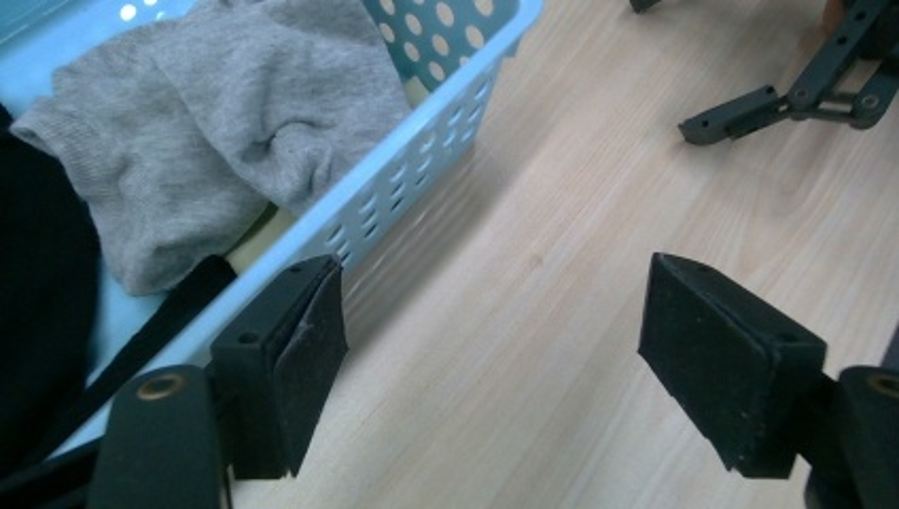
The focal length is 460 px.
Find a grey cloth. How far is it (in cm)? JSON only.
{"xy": [217, 113], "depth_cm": 15.4}
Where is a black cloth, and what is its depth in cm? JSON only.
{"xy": [47, 247], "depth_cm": 17.4}
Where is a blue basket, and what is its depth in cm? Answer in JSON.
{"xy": [450, 37], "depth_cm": 18.2}
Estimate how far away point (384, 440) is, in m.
0.18
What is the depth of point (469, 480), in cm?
17.5
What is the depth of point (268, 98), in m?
0.16
